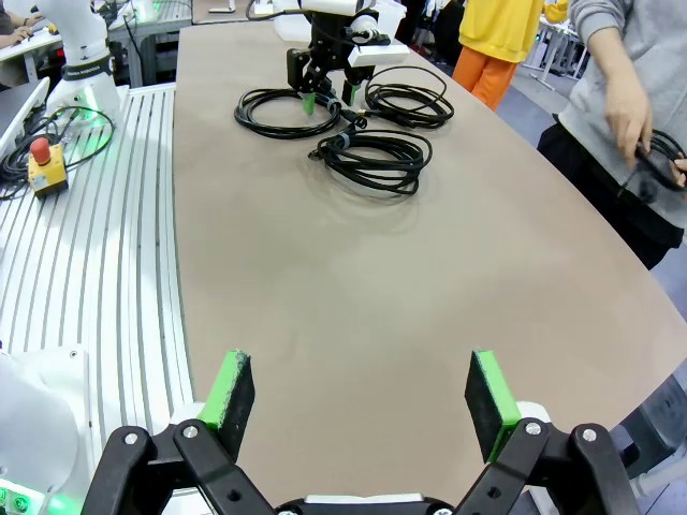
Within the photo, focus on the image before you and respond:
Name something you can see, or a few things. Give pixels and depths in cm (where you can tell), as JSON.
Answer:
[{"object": "red emergency button", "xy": [45, 161], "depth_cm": 53.9}, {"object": "cables", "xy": [376, 156]}]

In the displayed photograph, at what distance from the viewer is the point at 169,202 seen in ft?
1.983

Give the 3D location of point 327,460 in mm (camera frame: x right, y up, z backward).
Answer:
(-12, -134, -246)

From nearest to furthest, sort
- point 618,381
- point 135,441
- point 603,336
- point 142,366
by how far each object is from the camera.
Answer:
point 135,441 < point 618,381 < point 603,336 < point 142,366

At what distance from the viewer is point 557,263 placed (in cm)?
42.1

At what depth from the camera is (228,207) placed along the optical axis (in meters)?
0.402

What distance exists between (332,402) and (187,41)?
90.1 centimetres

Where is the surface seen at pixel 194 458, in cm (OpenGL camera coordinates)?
(-3.6, -4.5, -7.9)

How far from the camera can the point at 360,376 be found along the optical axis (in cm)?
29.4

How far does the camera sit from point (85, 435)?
333 mm

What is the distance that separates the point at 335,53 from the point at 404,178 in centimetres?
20.6

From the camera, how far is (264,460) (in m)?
0.238

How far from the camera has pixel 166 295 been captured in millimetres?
485

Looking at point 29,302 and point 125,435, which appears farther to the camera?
point 29,302

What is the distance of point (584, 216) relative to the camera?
504mm

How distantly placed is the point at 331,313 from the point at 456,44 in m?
3.808

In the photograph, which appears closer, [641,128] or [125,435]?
[125,435]

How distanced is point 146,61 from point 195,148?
1.978 meters
